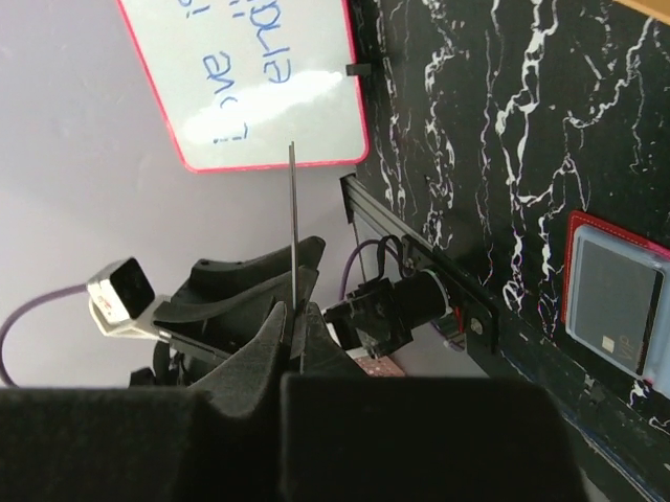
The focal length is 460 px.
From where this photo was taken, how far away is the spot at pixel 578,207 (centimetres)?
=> 32 centimetres.
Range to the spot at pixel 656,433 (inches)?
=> 13 inches.
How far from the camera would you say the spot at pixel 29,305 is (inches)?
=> 27 inches.
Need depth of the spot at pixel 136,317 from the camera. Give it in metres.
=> 0.35 metres.
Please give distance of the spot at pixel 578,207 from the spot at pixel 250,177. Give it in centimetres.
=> 53 centimetres.
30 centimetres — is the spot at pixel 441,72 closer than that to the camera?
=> No.
